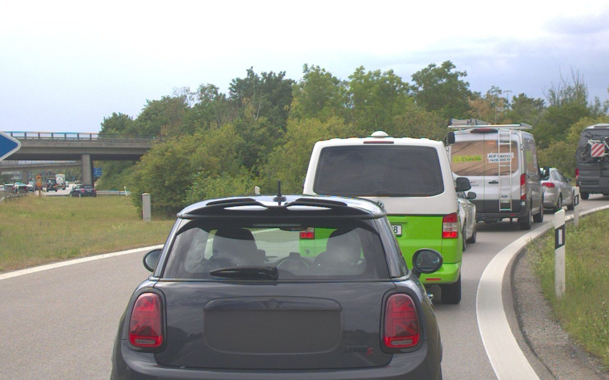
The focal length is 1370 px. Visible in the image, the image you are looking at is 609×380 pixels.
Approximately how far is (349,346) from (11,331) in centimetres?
751

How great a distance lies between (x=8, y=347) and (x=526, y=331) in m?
5.01

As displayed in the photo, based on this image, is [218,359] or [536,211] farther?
[536,211]

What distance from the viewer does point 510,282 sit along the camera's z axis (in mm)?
18952

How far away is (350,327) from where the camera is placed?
6.73 meters

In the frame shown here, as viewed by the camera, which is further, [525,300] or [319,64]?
[319,64]

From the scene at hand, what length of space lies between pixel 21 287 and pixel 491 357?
27.8 feet

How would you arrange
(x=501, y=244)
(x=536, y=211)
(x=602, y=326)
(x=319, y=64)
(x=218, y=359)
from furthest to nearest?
(x=319, y=64) > (x=536, y=211) > (x=501, y=244) > (x=602, y=326) > (x=218, y=359)

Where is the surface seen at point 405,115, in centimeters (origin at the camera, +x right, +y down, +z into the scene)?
(563, -412, 7651)

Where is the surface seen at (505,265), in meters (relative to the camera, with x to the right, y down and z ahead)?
(3.23, 1.22, 22.11)

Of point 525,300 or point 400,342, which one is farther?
point 525,300

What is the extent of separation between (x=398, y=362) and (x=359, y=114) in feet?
231

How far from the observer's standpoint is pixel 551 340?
13.3 meters

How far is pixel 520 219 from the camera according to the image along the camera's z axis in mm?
33321

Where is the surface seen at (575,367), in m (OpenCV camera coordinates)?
(2.29, 1.49, 11.58)

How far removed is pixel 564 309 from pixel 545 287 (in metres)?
3.24

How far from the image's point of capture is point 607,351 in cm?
1180

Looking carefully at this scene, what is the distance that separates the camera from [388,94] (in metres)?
76.4

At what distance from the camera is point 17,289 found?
17963 millimetres

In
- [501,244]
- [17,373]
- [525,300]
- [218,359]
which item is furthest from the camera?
[501,244]

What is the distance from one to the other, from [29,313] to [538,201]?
19350 millimetres

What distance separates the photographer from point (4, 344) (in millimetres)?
12423

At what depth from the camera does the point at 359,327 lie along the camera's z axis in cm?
671
